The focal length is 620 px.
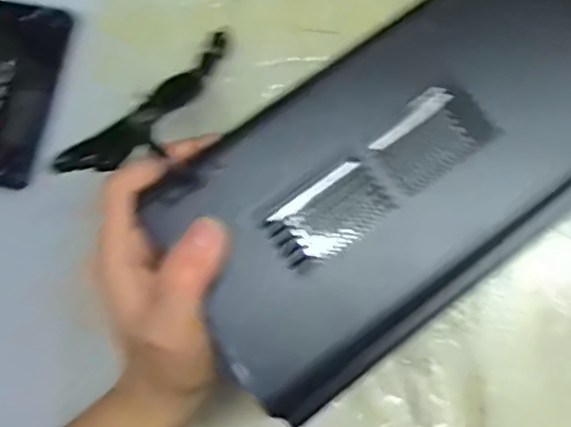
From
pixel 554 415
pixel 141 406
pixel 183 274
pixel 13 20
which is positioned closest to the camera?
pixel 183 274

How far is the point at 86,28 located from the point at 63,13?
2.7 centimetres

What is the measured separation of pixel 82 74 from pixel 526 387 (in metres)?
0.434

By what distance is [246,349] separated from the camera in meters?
0.310

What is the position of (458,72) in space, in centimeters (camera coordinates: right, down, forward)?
(9.0, -7.3, 30.6)

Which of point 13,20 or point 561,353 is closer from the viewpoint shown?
point 561,353

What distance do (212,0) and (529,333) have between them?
382mm

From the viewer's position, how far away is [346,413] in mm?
477

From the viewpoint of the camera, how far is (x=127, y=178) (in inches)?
12.92

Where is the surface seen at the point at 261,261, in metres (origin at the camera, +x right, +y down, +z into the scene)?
(-0.010, 0.022, 0.309)

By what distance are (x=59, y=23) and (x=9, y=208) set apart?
16.1 cm

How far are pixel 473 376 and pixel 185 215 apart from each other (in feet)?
0.905

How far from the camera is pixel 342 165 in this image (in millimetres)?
308

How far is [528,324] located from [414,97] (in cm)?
24.7

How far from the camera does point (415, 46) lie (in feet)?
1.022

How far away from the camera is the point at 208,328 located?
12.33 inches

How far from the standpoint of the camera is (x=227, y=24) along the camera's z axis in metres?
0.529

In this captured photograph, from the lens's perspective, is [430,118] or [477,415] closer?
[430,118]

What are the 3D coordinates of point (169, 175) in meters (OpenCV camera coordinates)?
(-0.057, -0.020, 0.325)

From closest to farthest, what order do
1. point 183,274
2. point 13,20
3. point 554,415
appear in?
1. point 183,274
2. point 554,415
3. point 13,20

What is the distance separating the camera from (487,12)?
11.97 inches

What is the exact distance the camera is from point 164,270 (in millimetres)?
306
